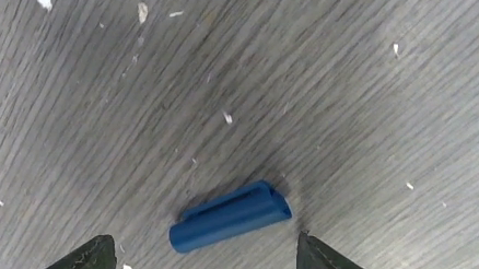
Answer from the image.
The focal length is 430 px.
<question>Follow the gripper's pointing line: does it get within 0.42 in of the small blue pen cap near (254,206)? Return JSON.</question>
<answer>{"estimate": false}</answer>
